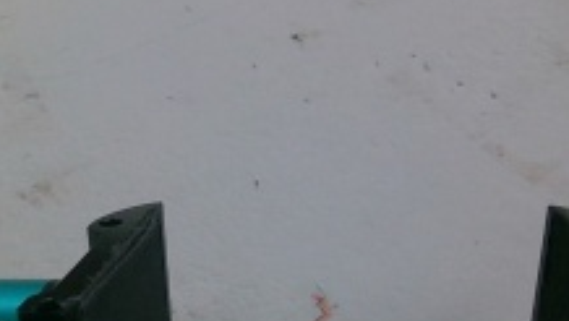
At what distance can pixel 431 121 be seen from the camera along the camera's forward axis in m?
0.22

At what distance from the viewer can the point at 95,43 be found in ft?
0.86

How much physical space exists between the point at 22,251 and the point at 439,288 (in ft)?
0.43

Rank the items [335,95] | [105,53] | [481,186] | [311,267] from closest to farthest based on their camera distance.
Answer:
[311,267] → [481,186] → [335,95] → [105,53]

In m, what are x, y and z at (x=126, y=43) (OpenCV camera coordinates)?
(-0.071, -0.052, 0.261)

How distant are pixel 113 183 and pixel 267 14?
121 millimetres

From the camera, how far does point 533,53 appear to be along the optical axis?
253 mm

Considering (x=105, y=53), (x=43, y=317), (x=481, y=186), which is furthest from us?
(x=105, y=53)

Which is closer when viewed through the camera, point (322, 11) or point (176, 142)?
point (176, 142)

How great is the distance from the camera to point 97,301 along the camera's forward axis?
73mm

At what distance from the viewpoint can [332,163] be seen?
204 millimetres

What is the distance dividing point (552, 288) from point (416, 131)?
0.12 meters

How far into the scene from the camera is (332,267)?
0.562ft

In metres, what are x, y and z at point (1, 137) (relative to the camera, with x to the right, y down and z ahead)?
(-0.107, -0.009, 0.217)

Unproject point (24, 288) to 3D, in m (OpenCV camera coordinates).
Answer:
(-0.037, 0.018, 0.080)

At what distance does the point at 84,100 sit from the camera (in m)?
0.23

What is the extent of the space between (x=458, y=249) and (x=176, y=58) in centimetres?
14.6

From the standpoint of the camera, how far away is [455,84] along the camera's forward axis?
0.776 feet

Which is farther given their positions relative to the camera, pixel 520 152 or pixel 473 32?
pixel 473 32

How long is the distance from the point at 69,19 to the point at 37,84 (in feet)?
0.17

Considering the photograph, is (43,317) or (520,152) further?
(520,152)

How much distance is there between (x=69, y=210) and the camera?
19.0cm
